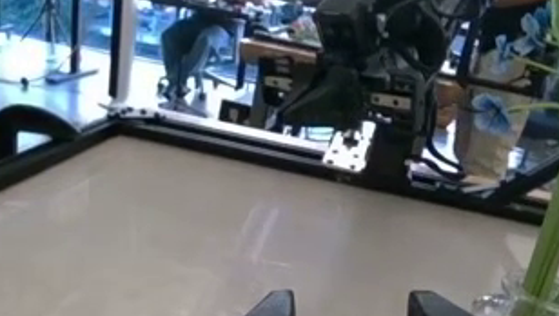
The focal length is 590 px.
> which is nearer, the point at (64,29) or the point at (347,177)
point at (347,177)
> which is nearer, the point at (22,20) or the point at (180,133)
point at (180,133)
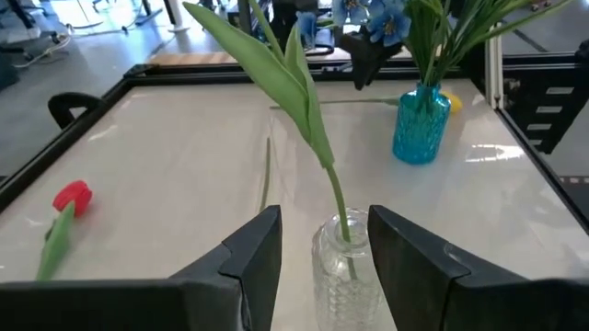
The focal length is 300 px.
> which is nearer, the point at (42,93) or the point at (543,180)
point at (543,180)
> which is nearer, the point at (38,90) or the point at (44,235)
point at (44,235)
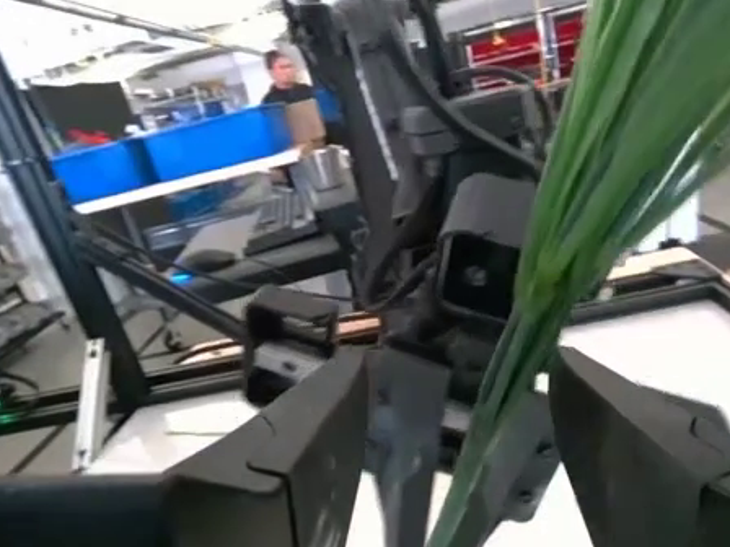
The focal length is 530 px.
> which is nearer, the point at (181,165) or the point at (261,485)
point at (261,485)
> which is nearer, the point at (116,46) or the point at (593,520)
point at (593,520)
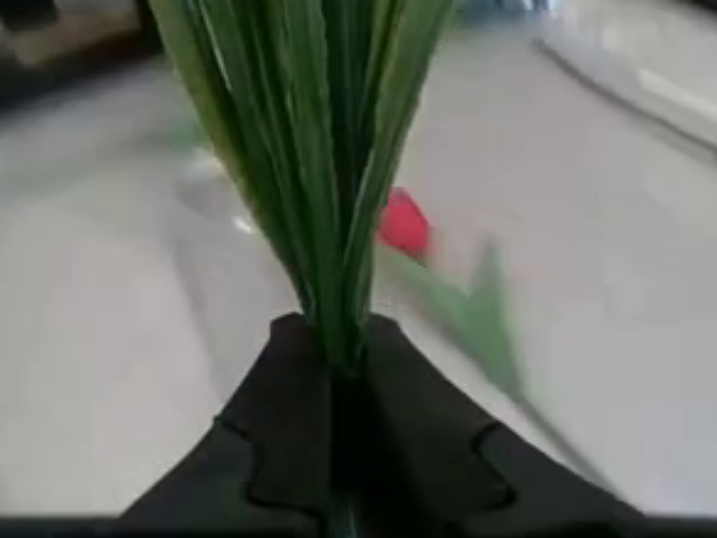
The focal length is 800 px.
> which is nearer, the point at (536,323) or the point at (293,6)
point at (293,6)
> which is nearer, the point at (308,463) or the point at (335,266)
point at (308,463)
